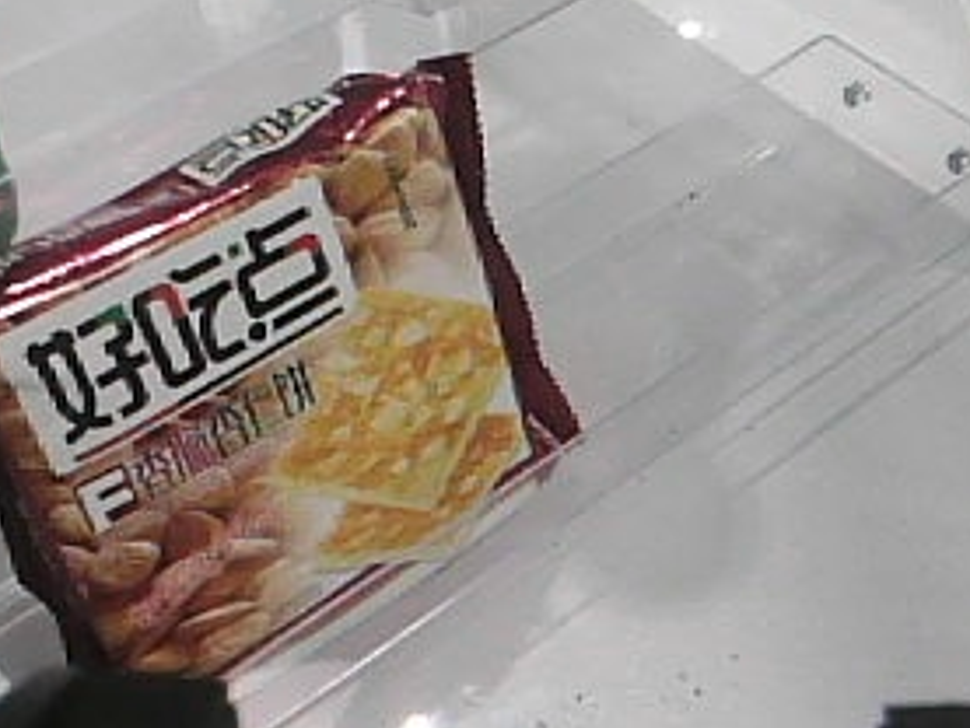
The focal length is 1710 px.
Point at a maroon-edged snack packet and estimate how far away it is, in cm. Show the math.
Location: (239, 397)
Endpoints: (4, 524), (507, 254)
Span in pixels = √((507 - 4)² + (524 - 254)²) = 571 px
Physical span ≈ 13.3 cm
Depth = focal length × physical span / span in pixels = 1710 × 13.3 / 571 = 39.8 cm
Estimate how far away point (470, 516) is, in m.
0.444
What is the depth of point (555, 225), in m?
0.544
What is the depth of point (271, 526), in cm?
39.9
